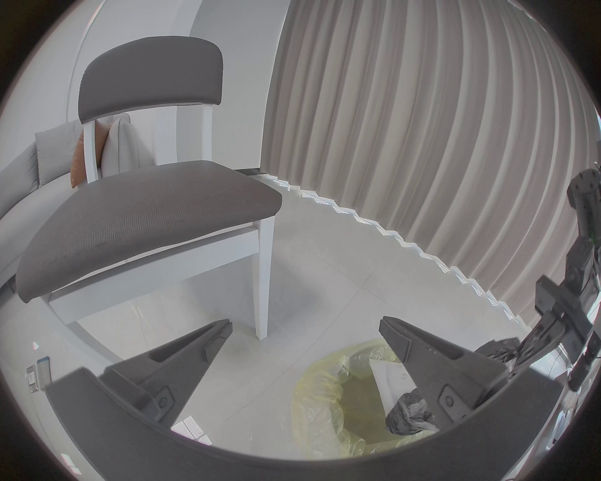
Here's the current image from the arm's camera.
Does the spot at pixel column 439, row 152 lie farther from the camera than the spot at pixel column 319, row 316?
1) No 2) Yes

2

Camera distance of the spot at pixel column 225, row 286?
1) 582 mm 2) 1034 mm

1

Please report the distance between the lens and the spot at pixel column 233, row 278.
1) 1115 mm 2) 620 mm

2

What's the z-distance of the spot at pixel column 325, row 253 from the camera?
1) 1928 mm 2) 2870 mm 3) 1295 mm 4) 870 mm

4

Estimate how far from the lens the spot at pixel column 243, row 103 is.
1) 562 mm 2) 1356 mm 3) 362 mm 4) 873 mm

2

How far from the camera would you say the spot at pixel column 209, row 155 is?
1) 406 mm 2) 711 mm 3) 1244 mm 4) 2177 mm

1

Work out how far the spot at pixel column 325, row 253 is from the spot at pixel column 319, row 316.
1) 190 mm 2) 386 mm 3) 46 mm 4) 93 mm

2

